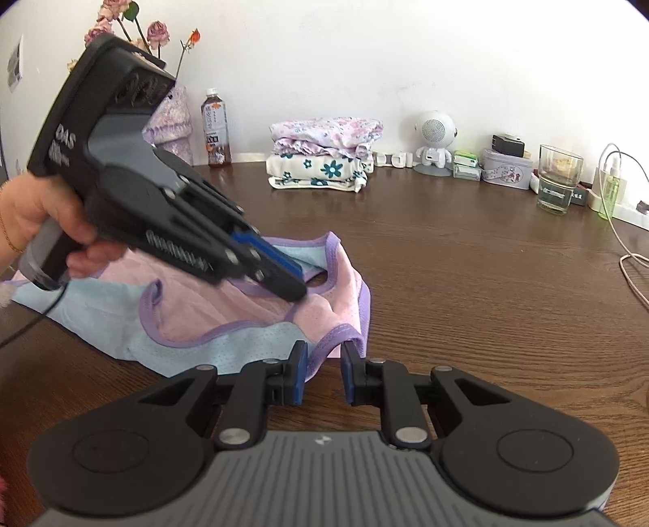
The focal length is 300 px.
Estimate how far from the lens the bench @ (487, 284) is.
(A) 0.382 m
(B) 0.577 m
(C) 0.252 m
(C)
Estimate how far from the lens the surface at (478, 298) is.
(A) 0.049 m
(B) 0.237 m
(C) 0.108 m
(D) 0.022 m
(B)
Estimate how far from the lens the surface at (198, 416) is.
(A) 0.069 m
(B) 0.033 m
(C) 0.048 m
(D) 0.023 m
(A)
Estimate how far from the lens the surface at (245, 34) is.
(A) 0.300 m
(B) 0.557 m
(B)
Estimate how far from the lens the surface at (392, 151) is.
(A) 0.439 m
(B) 0.308 m
(C) 0.625 m
(C)
Estimate how far from the lens the surface at (495, 322) is.
(A) 0.781 m
(B) 0.109 m
(C) 0.211 m
(D) 0.406 m
(C)
If I drew a straight line from the bench @ (487, 284) to the surface at (392, 151), how long would it be?
(A) 1.017 m
(B) 0.215 m
(C) 0.468 m
(D) 2.214 m
(C)
Estimate the camera's range to the surface at (513, 218).
(A) 0.699 m
(B) 0.378 m
(B)
